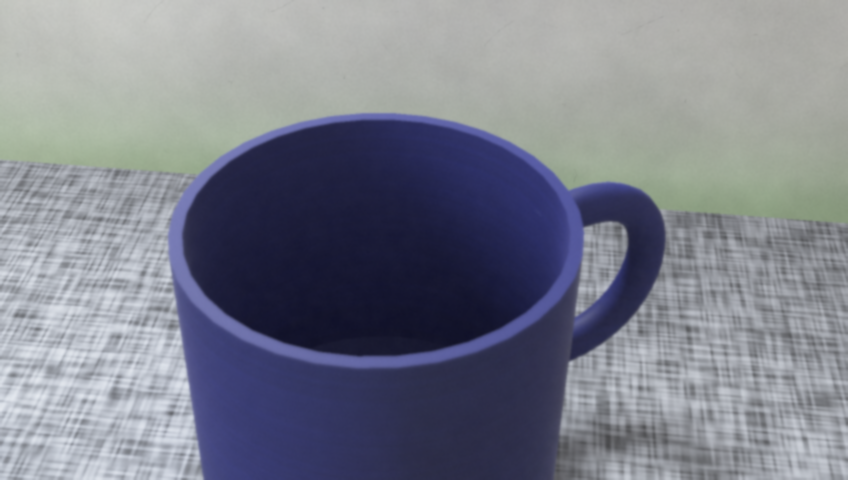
Between the point at (271, 317) and the point at (521, 329), the greater distance from the camera belongs to the point at (271, 317).
The camera sees the mug seen at (391, 283) at a depth of 0.320m.
For the point at (834, 232) versus the point at (323, 151), closer to the camera is the point at (323, 151).
The distance separating the mug seen at (391, 283) and the point at (323, 151) is roughly 0.049m.
The point at (243, 261) is at a depth of 0.291m.
A straight line from the point at (234, 219) to the point at (521, 329) would be 0.088m long.
